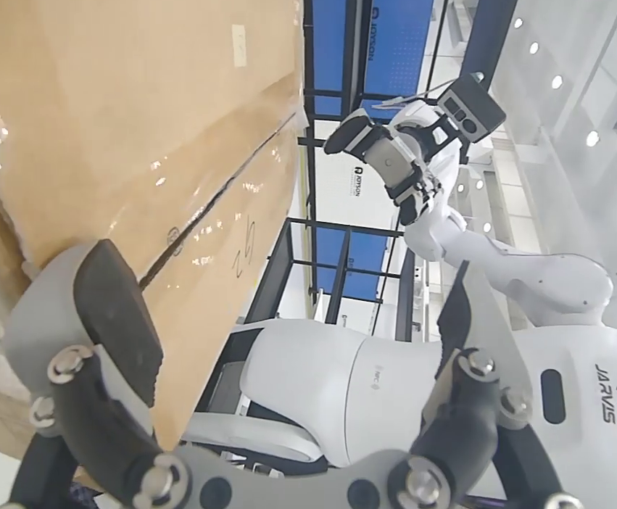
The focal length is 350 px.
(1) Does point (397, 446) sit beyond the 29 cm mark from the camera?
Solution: Yes.
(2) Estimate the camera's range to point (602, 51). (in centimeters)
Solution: The depth is 465.1 cm.
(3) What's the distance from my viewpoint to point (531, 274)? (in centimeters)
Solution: Maybe 62.0 cm.
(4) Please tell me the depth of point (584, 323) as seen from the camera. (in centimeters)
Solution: Roughly 55.5 cm from the viewpoint.
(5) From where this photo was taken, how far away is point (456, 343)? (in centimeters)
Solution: 9.8 cm, roughly.
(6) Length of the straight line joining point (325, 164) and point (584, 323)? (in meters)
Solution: Somewhere around 3.019 m.
